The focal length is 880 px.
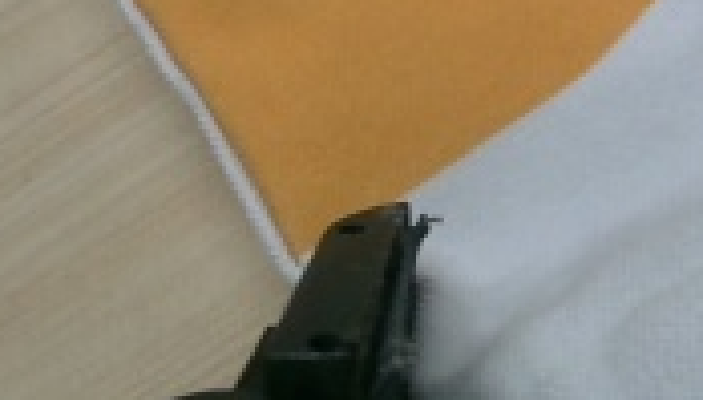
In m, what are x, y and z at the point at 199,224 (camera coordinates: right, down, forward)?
(-0.025, 0.004, 0.156)

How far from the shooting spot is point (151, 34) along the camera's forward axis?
0.593ft

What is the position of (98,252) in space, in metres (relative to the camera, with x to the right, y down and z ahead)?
(-0.043, 0.009, 0.162)

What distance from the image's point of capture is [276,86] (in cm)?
16.4

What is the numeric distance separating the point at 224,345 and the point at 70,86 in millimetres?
70

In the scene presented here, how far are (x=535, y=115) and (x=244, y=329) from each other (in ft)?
0.186

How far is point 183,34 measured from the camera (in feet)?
0.585

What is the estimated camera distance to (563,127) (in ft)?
0.422

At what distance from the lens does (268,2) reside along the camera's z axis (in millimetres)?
175

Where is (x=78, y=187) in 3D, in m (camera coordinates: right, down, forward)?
(-0.049, -0.002, 0.171)

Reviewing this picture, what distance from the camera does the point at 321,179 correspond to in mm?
144

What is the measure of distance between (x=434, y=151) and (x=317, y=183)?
2.0 centimetres

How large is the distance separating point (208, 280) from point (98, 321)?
0.020m

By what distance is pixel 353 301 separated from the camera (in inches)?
3.26

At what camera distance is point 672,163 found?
0.369 ft

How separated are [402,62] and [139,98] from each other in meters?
0.053

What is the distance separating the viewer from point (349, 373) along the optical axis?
0.073 m
